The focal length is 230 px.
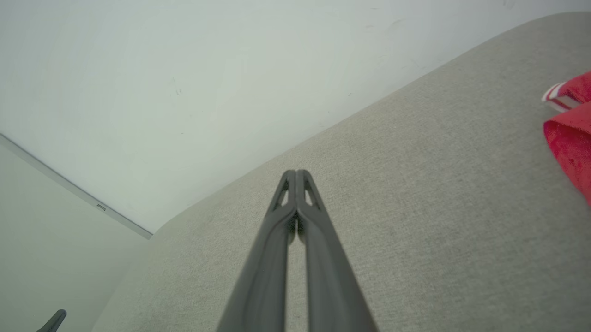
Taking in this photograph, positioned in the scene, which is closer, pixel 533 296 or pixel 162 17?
pixel 533 296

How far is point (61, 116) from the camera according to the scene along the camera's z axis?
0.727 metres

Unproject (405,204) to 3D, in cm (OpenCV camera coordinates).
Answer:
(11.2, 4.1, 22.9)

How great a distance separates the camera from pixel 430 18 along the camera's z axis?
0.484 meters

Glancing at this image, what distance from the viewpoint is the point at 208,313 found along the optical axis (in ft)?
0.951

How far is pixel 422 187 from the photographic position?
0.232 meters

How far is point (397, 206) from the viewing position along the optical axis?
233 mm

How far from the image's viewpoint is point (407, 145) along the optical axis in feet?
0.946

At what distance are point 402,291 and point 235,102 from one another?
594 mm

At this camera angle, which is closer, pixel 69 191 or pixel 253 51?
pixel 253 51

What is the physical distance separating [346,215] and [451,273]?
4.54 inches

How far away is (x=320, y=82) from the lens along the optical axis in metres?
0.587

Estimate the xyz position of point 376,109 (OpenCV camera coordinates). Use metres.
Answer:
(0.150, -0.099, 0.414)

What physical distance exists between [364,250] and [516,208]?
0.126 metres

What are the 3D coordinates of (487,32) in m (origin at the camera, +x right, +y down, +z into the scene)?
(0.429, -0.293, 0.485)

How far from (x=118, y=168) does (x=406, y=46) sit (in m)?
1.016

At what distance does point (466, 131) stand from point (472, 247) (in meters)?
0.139

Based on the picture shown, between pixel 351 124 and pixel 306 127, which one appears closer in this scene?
pixel 351 124

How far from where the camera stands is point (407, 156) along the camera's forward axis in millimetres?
275

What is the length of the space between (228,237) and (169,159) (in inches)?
21.10

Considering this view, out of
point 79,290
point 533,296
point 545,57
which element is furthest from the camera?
point 79,290

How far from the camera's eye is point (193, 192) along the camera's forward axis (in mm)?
871

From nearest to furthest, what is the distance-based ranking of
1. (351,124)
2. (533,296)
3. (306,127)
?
(533,296) → (351,124) → (306,127)
